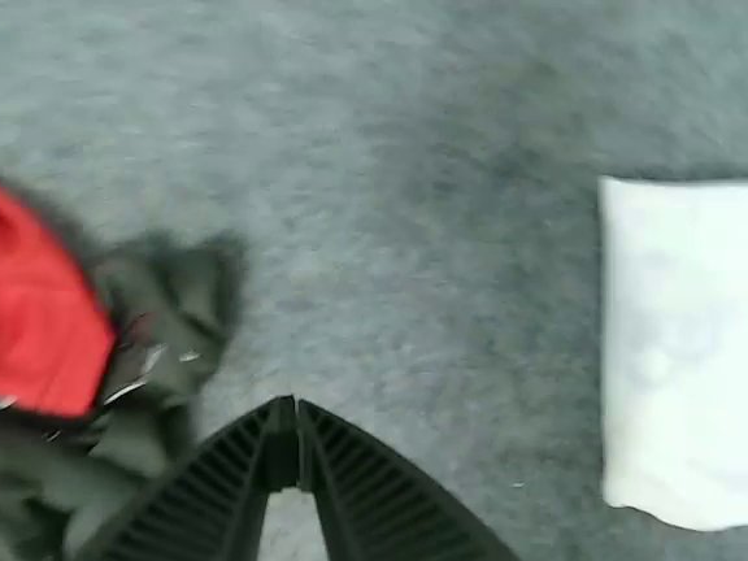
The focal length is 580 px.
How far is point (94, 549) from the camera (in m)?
0.085
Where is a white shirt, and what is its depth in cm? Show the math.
Pixel: (677, 349)
Edge pixels: (672, 183), (672, 525)
Size in pixels = 525 - 183 = 342 px
True size: about 15.2 cm
Depth = focal length * true size / size in pixels = 580 * 15.2 / 342 = 25.8 cm
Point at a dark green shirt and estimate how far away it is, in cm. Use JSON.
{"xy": [164, 312], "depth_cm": 24.3}
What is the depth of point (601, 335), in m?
0.263
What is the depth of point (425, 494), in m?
0.096
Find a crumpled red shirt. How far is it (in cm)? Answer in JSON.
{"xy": [1, 292], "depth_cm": 24.7}
